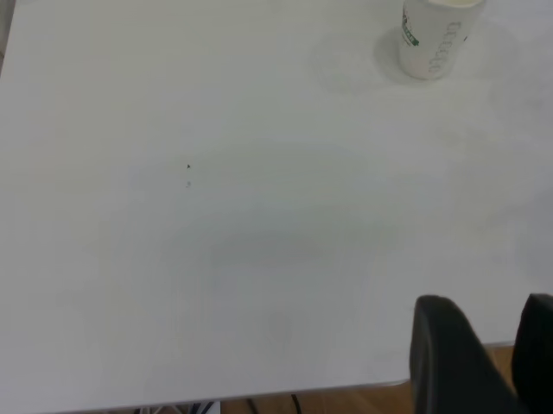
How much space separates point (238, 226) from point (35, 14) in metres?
0.390

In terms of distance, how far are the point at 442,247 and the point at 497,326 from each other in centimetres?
8.5

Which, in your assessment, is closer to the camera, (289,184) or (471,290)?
(471,290)

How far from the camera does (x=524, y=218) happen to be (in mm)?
519

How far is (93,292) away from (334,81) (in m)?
0.340

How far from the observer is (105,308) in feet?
1.621

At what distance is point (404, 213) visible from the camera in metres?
0.525

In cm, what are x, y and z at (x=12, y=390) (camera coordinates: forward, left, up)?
(46.6, 23.5, -15.5)

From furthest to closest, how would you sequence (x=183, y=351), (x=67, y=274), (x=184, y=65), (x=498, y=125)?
(x=184, y=65) → (x=498, y=125) → (x=67, y=274) → (x=183, y=351)

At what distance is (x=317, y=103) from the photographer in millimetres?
587

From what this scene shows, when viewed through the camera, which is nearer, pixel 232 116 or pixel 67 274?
pixel 67 274

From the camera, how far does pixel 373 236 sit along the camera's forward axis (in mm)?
516

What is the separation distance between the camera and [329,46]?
2.037 feet

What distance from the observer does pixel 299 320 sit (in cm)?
48.3

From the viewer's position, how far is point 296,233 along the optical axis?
520mm

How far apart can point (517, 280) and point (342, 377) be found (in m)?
0.185

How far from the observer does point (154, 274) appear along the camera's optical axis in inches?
19.96

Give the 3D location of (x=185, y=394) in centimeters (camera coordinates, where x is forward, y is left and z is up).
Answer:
(46.0, 8.4, -15.7)

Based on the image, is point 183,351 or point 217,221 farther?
point 217,221

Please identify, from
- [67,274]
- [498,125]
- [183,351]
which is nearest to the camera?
[183,351]

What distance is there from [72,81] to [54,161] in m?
0.107

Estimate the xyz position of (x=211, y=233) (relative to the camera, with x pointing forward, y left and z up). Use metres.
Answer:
(0.523, 0.070, -0.020)

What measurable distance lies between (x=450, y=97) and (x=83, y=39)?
0.433 m
